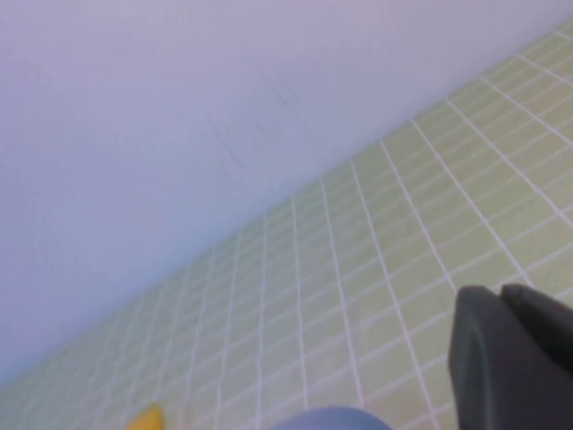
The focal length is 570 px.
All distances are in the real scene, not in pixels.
Measured point to point, the spot at [51, 41] and the spot at [387, 386] are 48.2 cm apart.
The spot at [109, 200] sits 70.1 cm from the camera.
Comparing how far the spot at [479, 245] and the spot at [387, 386] are from the camera, the nearer is the spot at [387, 386].
From the lens, the spot at [561, 378] is about 8.1 cm away.
